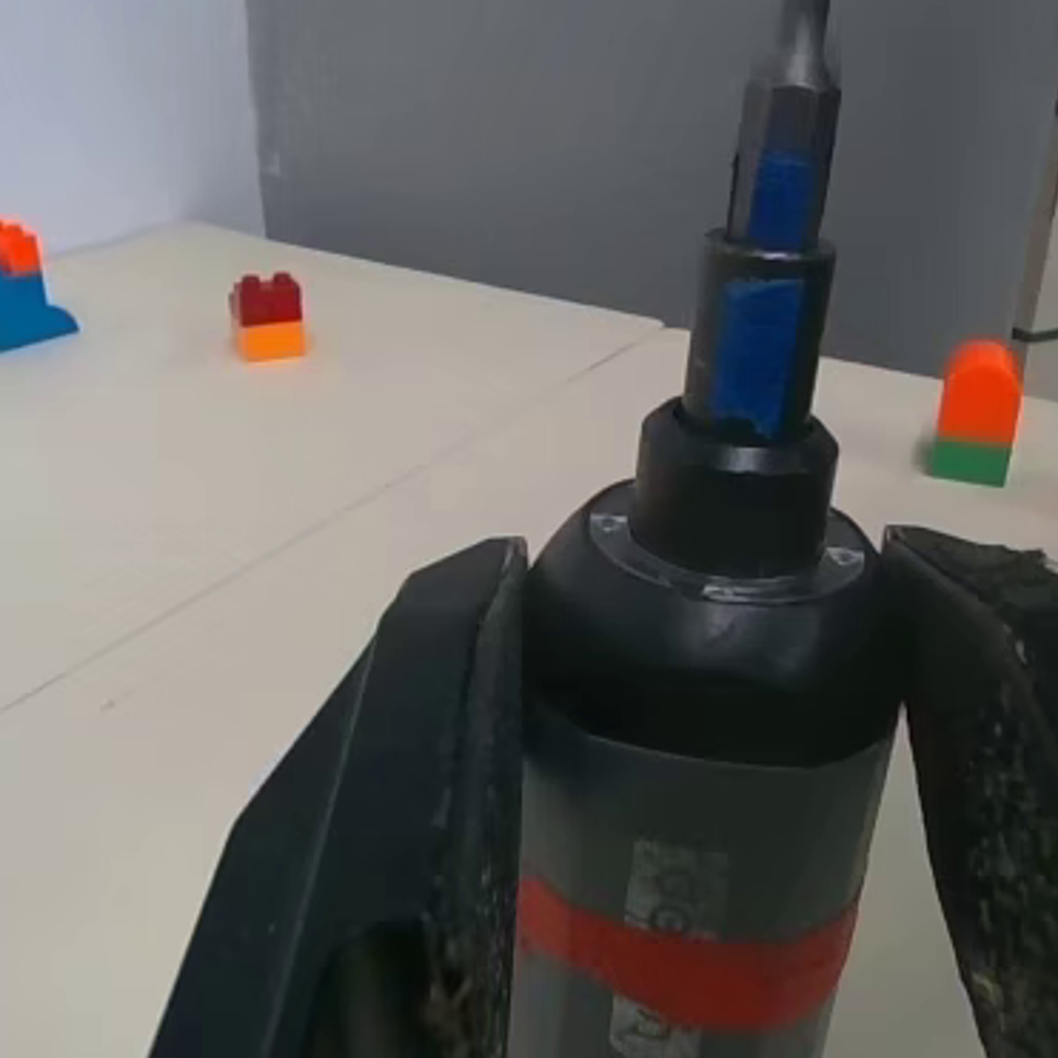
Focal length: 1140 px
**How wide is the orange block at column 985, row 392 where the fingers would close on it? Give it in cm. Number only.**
3.1

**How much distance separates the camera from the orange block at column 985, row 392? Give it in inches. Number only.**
18.4

